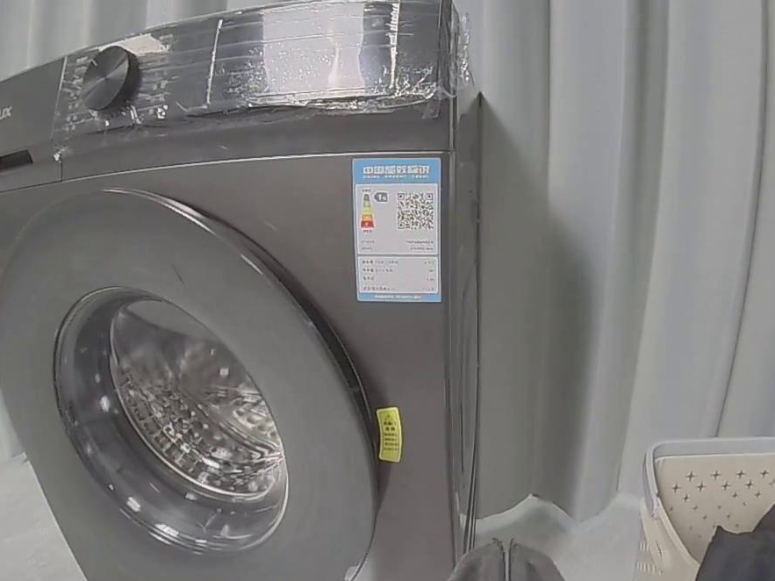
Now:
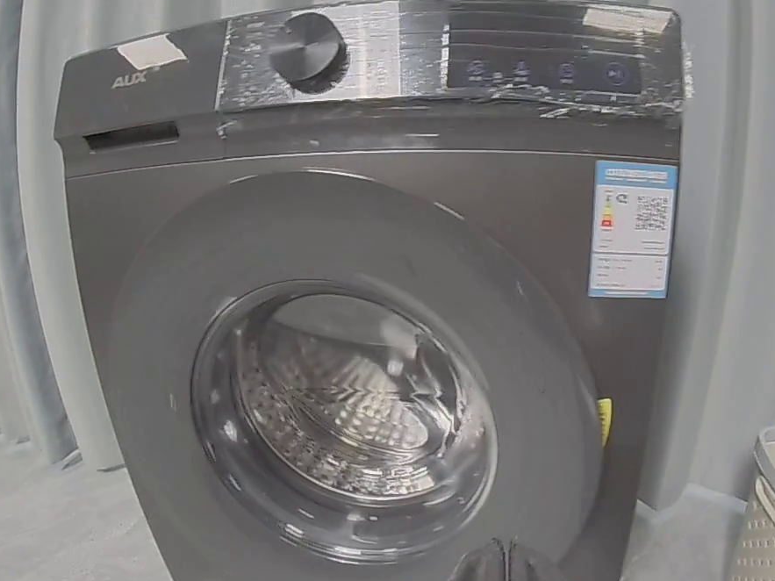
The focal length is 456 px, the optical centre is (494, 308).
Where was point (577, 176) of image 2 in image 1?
[335, 178]
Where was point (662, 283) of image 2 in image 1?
[442, 285]
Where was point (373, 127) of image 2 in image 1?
[163, 145]
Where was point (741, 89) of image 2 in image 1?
[651, 77]
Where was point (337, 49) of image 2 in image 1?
[127, 78]
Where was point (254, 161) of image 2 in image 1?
[82, 183]
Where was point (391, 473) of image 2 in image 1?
[244, 472]
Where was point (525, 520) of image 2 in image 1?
[322, 525]
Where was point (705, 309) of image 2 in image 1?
[612, 311]
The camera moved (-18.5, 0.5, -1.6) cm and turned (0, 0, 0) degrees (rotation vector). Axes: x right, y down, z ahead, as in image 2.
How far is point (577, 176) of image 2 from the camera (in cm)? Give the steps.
Same point in image 1: (335, 178)
Lens distortion: too large to triangulate
Depth by eye ~ 34.5 cm
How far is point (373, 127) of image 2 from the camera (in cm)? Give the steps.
Same point in image 1: (163, 145)
Lens distortion: too large to triangulate
Depth by eye ~ 33.3 cm
